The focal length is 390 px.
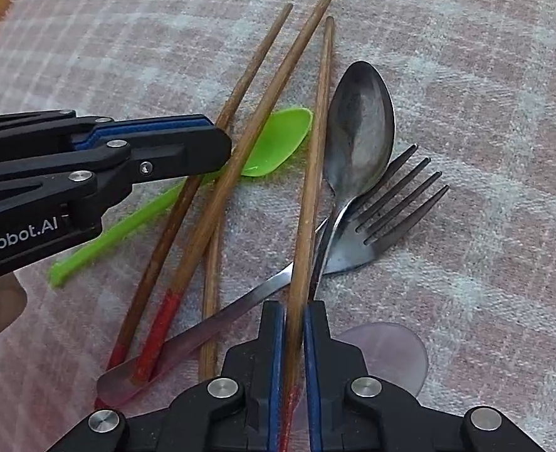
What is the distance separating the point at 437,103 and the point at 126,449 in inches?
6.06

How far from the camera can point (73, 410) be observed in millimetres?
181

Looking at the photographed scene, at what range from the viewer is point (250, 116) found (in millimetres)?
173

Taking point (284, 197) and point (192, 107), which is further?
point (192, 107)

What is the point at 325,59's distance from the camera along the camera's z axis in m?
0.157

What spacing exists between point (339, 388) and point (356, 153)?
85mm

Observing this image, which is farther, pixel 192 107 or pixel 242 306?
pixel 192 107

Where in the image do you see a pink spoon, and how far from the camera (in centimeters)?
[382, 348], 12.9 centimeters

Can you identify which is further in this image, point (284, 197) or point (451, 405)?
point (284, 197)

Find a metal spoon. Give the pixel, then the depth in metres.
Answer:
(360, 122), 0.135 metres

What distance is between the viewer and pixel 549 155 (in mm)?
119

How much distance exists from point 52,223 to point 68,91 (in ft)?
0.651

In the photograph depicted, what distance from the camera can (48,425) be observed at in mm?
188

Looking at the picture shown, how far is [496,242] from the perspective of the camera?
0.123 metres

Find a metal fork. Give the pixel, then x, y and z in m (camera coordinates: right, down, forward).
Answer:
[385, 219], at (0.040, -0.002, 0.138)

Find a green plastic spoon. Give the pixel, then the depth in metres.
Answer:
(275, 146), 0.159 metres

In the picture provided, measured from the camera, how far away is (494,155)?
128mm

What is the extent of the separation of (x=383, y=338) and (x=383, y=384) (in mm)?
51

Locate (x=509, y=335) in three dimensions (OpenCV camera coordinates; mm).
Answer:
(81, 39, 115)

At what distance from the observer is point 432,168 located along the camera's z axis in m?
0.137

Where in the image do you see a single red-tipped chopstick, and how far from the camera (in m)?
(316, 141), 0.142 m

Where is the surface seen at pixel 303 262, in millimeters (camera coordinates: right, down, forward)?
(8, 12, 126)
